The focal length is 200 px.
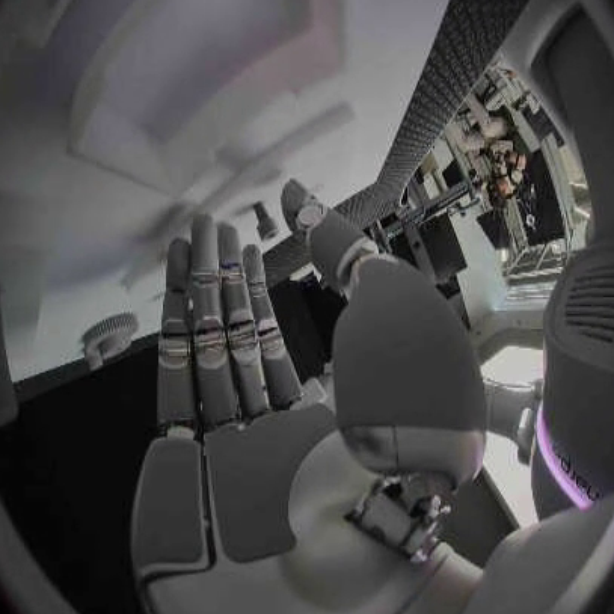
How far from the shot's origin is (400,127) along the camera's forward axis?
13.9 centimetres

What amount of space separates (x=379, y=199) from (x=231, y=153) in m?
0.344

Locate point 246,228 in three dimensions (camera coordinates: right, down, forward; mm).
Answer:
(-50, -52, 159)

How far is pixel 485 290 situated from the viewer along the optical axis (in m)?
2.779

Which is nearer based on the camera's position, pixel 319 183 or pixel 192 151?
pixel 192 151

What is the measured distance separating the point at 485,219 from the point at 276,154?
11.606 feet

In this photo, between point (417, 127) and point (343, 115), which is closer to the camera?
point (343, 115)

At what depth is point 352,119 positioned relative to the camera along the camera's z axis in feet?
0.311

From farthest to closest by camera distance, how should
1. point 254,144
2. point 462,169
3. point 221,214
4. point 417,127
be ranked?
point 462,169, point 417,127, point 221,214, point 254,144

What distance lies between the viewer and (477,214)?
2542mm

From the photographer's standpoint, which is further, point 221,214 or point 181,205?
point 221,214

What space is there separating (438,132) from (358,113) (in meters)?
0.176

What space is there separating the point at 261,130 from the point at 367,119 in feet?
0.233

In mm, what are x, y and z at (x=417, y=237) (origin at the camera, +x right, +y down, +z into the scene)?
(662, -326, 1085)

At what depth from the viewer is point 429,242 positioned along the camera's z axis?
1092mm

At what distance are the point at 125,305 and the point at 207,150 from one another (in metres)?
0.147

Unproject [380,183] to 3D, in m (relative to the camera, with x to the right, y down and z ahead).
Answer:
(0.109, -0.144, 0.264)

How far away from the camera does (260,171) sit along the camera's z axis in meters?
0.100

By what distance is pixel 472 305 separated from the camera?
9.633 ft

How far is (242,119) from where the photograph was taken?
62 millimetres

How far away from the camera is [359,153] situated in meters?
0.139

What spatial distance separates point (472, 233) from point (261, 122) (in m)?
3.934

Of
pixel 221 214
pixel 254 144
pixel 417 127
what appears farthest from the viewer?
pixel 417 127
